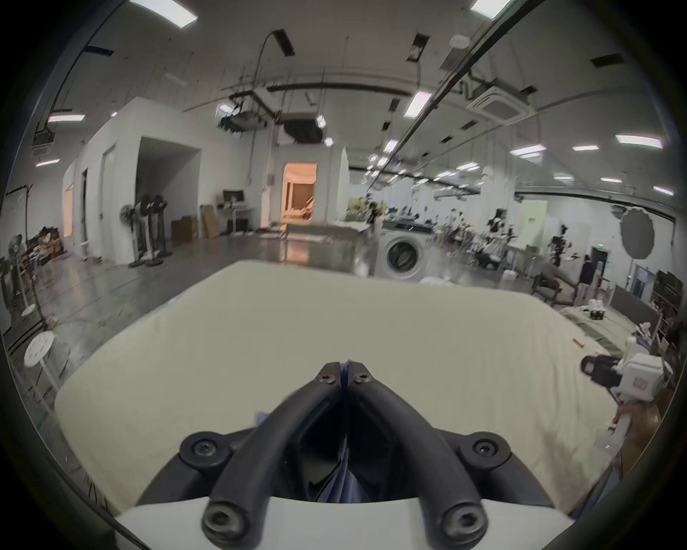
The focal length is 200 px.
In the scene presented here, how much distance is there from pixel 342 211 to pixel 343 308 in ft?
23.234

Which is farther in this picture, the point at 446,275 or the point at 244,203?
the point at 244,203

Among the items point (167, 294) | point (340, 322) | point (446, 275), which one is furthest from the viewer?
point (446, 275)

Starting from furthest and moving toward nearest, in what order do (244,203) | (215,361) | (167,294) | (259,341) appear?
(244,203) → (167,294) → (259,341) → (215,361)

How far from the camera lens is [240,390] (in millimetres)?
333

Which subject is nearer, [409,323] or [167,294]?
[409,323]

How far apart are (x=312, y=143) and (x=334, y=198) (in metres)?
2.175

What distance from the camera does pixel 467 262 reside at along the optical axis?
15.609 feet

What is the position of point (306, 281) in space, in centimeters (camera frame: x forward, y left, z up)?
(94.3, 17.9, -2.7)

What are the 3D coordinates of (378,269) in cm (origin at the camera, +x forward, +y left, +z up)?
(222.0, -37.5, 7.0)

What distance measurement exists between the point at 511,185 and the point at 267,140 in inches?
338.85

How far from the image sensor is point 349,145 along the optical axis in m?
7.971

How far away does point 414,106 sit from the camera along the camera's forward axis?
3.243 m

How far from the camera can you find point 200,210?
420.9 centimetres

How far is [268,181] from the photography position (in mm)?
6045

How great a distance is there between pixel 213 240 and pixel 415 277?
475.1 centimetres

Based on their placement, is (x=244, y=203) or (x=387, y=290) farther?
(x=244, y=203)

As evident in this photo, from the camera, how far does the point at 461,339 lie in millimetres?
578

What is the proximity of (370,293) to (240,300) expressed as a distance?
1.746 ft

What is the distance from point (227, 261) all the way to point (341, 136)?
7953 millimetres

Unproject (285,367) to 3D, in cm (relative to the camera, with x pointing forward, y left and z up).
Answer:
(42.5, 13.5, -21.1)

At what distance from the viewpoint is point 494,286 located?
3.075 meters

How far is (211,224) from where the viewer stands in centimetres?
452.9
